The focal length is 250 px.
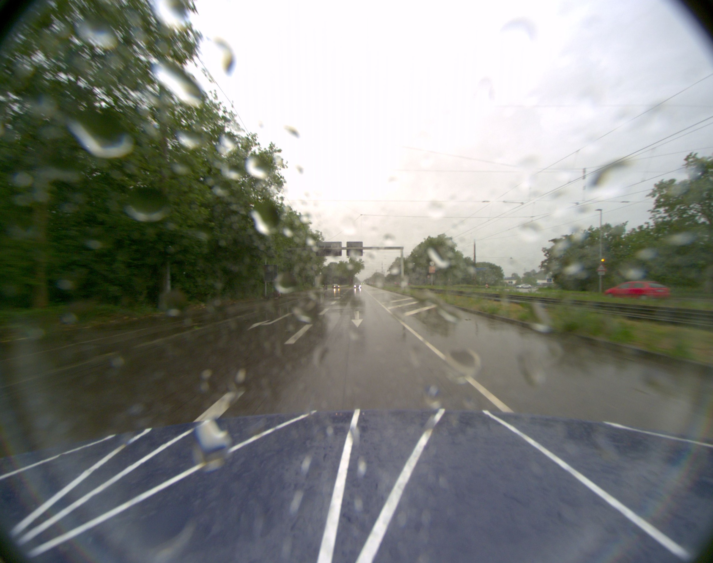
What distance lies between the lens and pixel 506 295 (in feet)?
75.5

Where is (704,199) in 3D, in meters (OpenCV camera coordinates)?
(30.21, -7.35, 21.79)

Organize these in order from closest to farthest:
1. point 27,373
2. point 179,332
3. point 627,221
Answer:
point 27,373
point 179,332
point 627,221

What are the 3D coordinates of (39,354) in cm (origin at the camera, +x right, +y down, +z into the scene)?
(-748, 165, 588)

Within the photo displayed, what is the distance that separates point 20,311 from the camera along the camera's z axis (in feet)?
25.7

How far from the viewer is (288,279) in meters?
34.2

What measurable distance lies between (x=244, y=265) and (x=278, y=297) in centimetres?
490

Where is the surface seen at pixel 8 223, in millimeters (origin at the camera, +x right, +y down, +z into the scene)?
(-9808, -1708, 7029)

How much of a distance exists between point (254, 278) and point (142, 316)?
41.5 feet

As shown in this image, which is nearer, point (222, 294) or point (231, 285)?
point (222, 294)

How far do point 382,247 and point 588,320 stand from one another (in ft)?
94.2

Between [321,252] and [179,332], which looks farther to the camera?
[321,252]

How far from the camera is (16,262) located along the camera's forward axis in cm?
691

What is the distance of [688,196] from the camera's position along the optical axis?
21828mm

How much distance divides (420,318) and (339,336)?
4638 mm

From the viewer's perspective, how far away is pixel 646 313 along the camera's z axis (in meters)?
11.3

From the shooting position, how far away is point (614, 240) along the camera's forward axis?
43.0 meters

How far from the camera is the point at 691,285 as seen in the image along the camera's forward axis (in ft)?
97.5

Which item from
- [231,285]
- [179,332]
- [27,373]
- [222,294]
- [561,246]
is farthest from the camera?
[561,246]

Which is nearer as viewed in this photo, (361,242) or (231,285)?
(231,285)

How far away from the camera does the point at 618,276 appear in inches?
1579

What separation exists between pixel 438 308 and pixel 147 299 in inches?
670

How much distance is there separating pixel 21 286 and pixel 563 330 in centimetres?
1456
